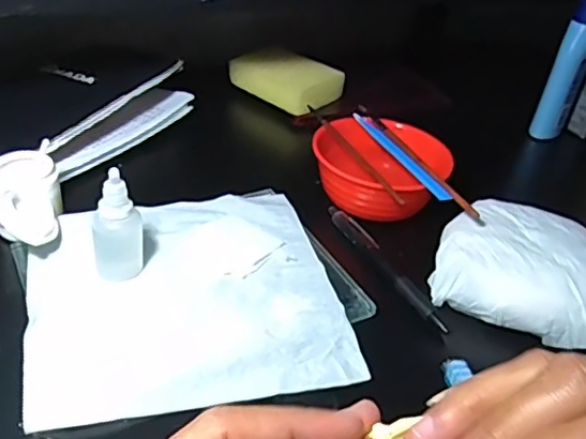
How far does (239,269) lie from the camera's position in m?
0.414

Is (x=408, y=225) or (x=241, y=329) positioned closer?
(x=241, y=329)

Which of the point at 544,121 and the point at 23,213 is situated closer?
the point at 23,213

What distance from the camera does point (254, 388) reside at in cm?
34.7

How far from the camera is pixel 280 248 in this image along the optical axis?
436mm

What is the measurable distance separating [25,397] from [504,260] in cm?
29.9

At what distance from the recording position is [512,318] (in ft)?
1.306

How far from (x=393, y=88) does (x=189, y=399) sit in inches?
19.41

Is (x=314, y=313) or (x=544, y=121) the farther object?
(x=544, y=121)

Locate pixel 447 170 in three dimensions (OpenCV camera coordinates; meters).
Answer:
(0.122, -0.039, 0.488)

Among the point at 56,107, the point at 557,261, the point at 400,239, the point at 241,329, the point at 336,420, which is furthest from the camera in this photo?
the point at 56,107

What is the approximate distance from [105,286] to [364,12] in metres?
0.476

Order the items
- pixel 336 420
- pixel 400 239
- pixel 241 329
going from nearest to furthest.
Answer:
1. pixel 336 420
2. pixel 241 329
3. pixel 400 239

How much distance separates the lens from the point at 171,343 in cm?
36.2

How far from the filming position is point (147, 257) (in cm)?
41.3

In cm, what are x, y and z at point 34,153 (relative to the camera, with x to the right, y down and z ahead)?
(-18.1, -4.6, 42.8)

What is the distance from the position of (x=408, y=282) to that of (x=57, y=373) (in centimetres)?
23.1

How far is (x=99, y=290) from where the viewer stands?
15.17 inches

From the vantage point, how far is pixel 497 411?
18.9 cm

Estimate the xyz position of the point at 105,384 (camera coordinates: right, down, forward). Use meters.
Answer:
(-0.102, 0.090, 0.334)

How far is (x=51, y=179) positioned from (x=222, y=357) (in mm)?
175

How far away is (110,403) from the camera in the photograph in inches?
12.85

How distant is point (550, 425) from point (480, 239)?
10.10 inches
